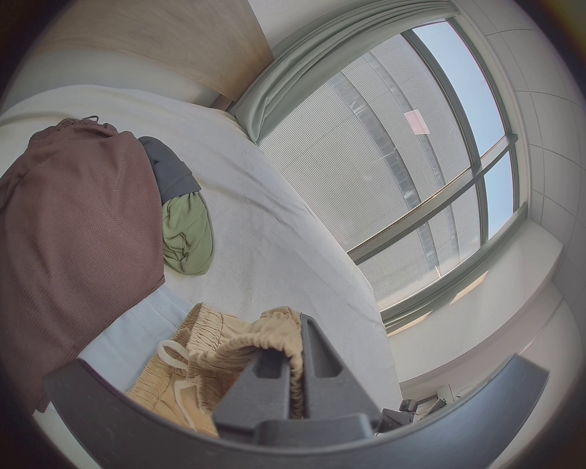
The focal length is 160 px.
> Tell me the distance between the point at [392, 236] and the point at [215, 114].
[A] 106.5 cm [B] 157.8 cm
[B] 157.8 cm
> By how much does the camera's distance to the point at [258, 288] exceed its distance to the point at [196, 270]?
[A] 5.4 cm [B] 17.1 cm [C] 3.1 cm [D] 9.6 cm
[D] 9.6 cm
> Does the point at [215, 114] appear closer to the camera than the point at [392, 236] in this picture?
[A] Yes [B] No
[A] Yes
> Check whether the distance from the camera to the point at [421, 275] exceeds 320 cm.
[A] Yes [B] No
[B] No
